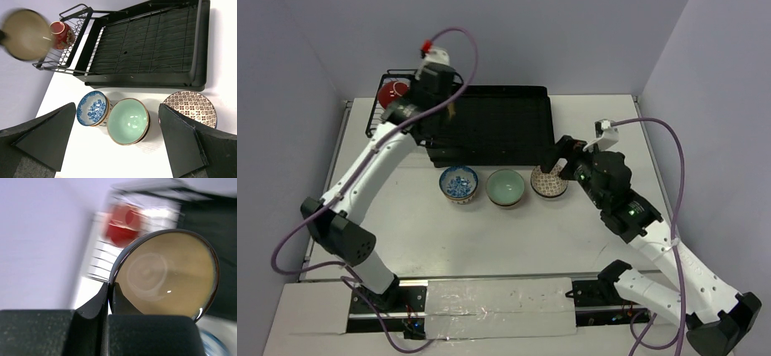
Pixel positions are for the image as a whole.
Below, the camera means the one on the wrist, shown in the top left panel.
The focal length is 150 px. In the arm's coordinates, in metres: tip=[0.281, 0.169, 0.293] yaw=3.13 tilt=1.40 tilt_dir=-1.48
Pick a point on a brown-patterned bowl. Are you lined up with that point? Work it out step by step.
Brown-patterned bowl: at (189, 107)
Spot straight below the gripper: (178, 142)
Error right in the image: about 0.044 m
Error up in the image: about 0.074 m
Image right, in the arm's axes = (cos(yaw), sin(yaw)) = (cos(3.13), sin(3.13)) = (-1.000, 0.012)
Image up, in the arm's axes = (-sin(yaw), cos(yaw)) = (-0.012, -1.000)
Move = error right * image right + error up * image up = 0.044 * (-1.000, 0.012) + 0.074 * (-0.012, -1.000) = (-0.045, -0.073) m
New position = tip + move = (0.281, 0.169) + (-0.045, -0.073) = (0.236, 0.096) m
Length of the move = sqrt((-0.045)^2 + (-0.073)^2) = 0.086 m
Lined up (within 0.02 m)? 0.086 >= 0.02, so no
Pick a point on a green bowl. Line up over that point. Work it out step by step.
Green bowl: at (128, 121)
Spot straight below the gripper: (178, 142)
Error right in the image: about -0.120 m
Error up in the image: about 0.062 m
Image right, in the arm's axes = (cos(yaw), sin(yaw)) = (cos(3.13), sin(3.13)) = (-1.000, 0.012)
Image up, in the arm's axes = (-sin(yaw), cos(yaw)) = (-0.012, -1.000)
Move = error right * image right + error up * image up = -0.120 * (-1.000, 0.012) + 0.062 * (-0.012, -1.000) = (0.119, -0.063) m
New position = tip + move = (0.281, 0.169) + (0.119, -0.063) = (0.400, 0.106) m
Length of the move = sqrt(0.119^2 + (-0.063)^2) = 0.135 m
Already lined up (within 0.02 m)? 0.135 >= 0.02, so no
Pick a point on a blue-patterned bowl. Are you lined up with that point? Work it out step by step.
Blue-patterned bowl: at (91, 108)
Spot straight below the gripper: (178, 142)
Error right in the image: about -0.268 m
Error up in the image: about 0.128 m
Image right, in the arm's axes = (cos(yaw), sin(yaw)) = (cos(3.13), sin(3.13)) = (-1.000, 0.012)
Image up, in the arm's axes = (-sin(yaw), cos(yaw)) = (-0.012, -1.000)
Move = error right * image right + error up * image up = -0.268 * (-1.000, 0.012) + 0.128 * (-0.012, -1.000) = (0.266, -0.131) m
New position = tip + move = (0.281, 0.169) + (0.266, -0.131) = (0.547, 0.038) m
Length of the move = sqrt(0.266^2 + (-0.131)^2) = 0.297 m
Lined up (within 0.02 m)? 0.297 >= 0.02, so no
